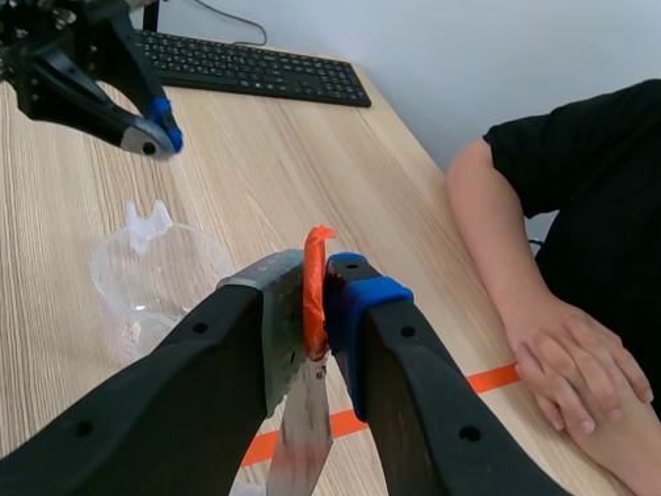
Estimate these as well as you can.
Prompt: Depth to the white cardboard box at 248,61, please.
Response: I can't see the white cardboard box here.

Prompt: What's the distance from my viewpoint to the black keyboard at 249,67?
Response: About 30.8 inches

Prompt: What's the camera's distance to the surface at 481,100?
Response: About 35.0 inches

